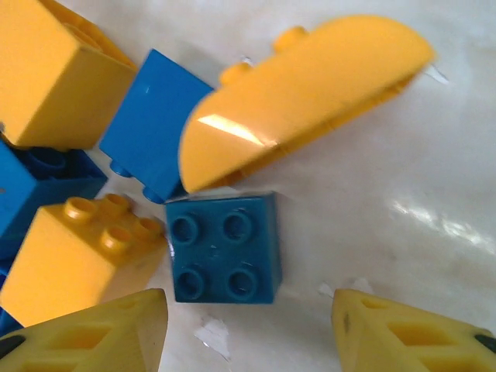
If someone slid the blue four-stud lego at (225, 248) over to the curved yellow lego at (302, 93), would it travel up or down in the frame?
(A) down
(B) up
B
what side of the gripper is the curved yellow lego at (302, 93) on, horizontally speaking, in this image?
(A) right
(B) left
A
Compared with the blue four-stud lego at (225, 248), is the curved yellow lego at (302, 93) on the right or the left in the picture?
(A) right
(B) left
A
